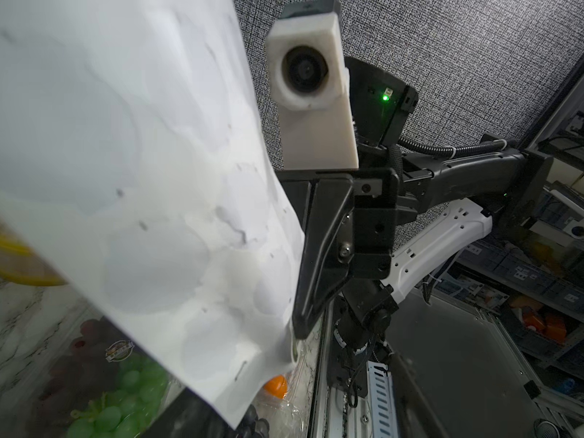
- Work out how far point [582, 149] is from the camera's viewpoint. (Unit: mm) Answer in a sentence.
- Point [582, 149] sits about 445 mm away.
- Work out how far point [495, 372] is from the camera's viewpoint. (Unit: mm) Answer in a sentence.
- Point [495, 372] sits about 548 mm away.
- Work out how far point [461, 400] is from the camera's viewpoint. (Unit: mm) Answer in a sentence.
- Point [461, 400] sits about 451 mm away.
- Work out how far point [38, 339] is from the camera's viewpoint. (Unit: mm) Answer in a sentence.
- Point [38, 339] sits about 313 mm away.
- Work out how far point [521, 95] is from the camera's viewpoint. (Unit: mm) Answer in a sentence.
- Point [521, 95] sits about 512 mm away.
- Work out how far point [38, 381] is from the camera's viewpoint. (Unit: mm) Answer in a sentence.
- Point [38, 381] sits about 235 mm away.
